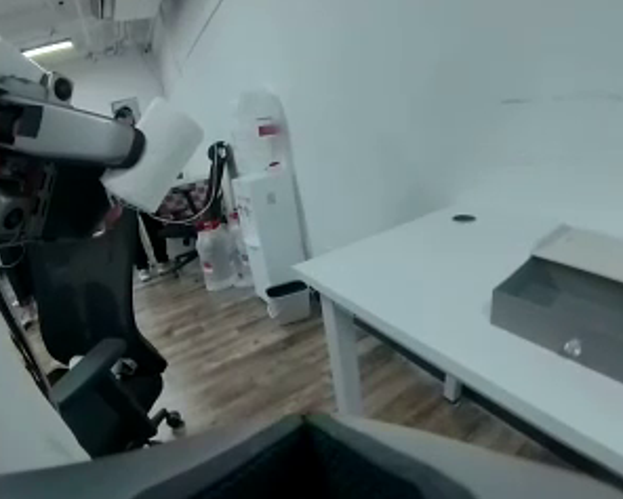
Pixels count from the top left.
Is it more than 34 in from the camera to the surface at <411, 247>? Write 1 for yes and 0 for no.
0

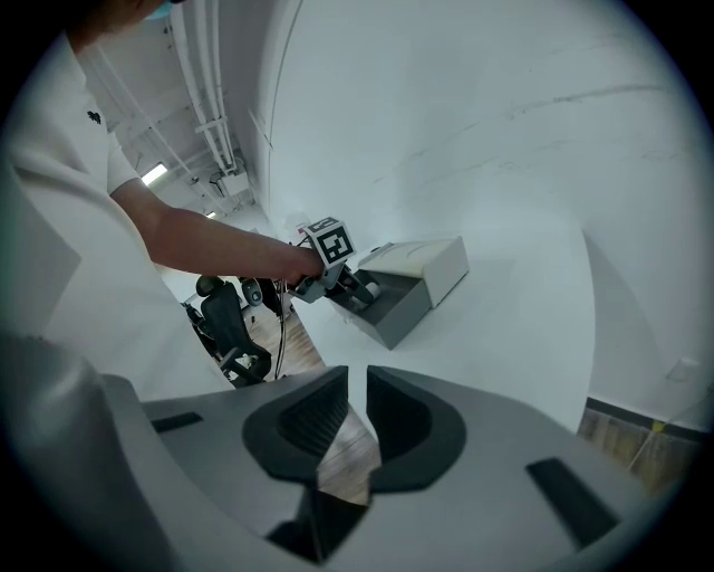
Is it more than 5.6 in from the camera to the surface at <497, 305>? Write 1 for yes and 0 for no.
1

